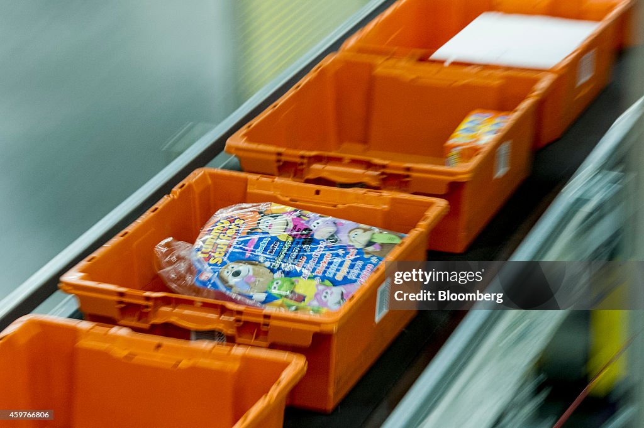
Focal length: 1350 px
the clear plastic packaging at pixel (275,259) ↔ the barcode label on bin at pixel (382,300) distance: 0.6 feet
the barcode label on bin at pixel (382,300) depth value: 6.3 feet
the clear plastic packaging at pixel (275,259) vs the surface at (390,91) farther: the surface at (390,91)
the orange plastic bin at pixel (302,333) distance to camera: 5.9 feet
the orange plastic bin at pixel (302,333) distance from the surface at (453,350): 0.7 feet
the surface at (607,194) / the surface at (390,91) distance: 2.3 feet
